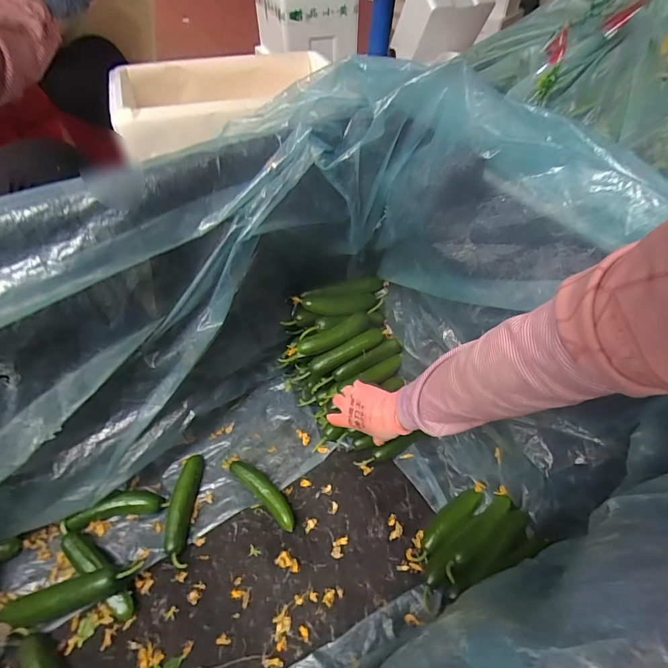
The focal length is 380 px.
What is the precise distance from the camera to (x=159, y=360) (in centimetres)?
55.6

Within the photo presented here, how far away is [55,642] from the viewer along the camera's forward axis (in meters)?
0.517

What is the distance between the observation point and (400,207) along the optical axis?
0.480 meters

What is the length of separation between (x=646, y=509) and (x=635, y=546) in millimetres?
51

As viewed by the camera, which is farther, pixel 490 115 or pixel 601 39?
pixel 601 39

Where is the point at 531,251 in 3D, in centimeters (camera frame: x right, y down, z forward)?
(21.0, -8.8, 40.3)

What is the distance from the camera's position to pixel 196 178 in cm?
44.1

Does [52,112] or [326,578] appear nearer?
[326,578]

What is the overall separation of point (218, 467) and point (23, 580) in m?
0.307

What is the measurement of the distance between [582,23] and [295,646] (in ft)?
2.857

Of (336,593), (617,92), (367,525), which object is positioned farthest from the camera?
(367,525)

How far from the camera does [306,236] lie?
22.41 inches

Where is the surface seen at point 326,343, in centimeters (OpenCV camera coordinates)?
(-1.3, 1.7, 67.3)

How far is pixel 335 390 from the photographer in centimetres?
70.3

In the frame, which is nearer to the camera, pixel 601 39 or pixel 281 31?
pixel 601 39

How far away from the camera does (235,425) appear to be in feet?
2.389

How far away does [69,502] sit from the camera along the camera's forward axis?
1.814 feet

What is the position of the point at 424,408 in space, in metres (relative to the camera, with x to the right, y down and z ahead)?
(0.117, 0.097, 0.490)

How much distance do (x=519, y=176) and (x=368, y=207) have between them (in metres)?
0.194

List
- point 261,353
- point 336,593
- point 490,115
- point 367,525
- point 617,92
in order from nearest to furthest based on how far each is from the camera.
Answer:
point 490,115
point 617,92
point 336,593
point 367,525
point 261,353

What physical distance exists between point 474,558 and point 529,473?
0.492ft

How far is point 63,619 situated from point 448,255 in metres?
0.719

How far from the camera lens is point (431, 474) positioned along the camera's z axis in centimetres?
68.5
